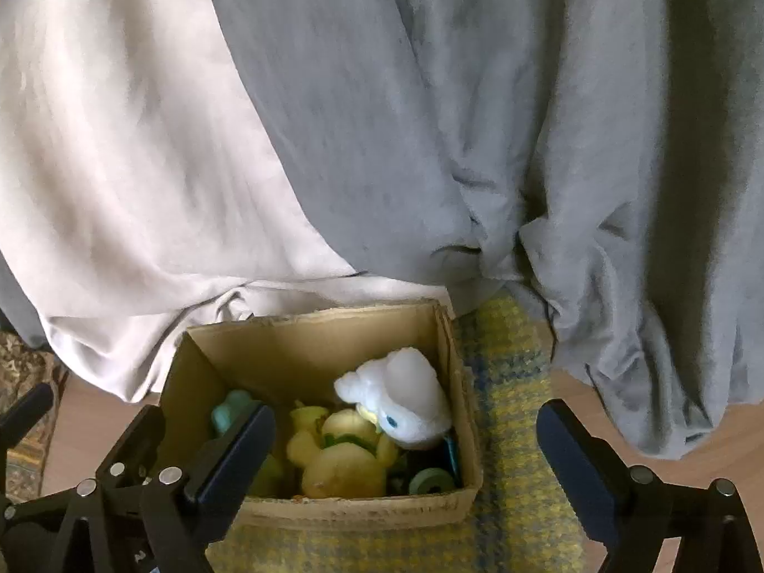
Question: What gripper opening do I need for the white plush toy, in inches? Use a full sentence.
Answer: For the white plush toy, the width is 3.4in.

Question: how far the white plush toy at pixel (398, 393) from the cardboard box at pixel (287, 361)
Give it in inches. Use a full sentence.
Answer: The actual distance between the white plush toy at pixel (398, 393) and the cardboard box at pixel (287, 361) is close to 5.2in.

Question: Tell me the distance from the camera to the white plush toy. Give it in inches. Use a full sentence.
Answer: The white plush toy has a depth from the camera of 8.6in.

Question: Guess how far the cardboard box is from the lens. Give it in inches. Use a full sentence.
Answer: The distance from the camera to the cardboard box is 11.8in.

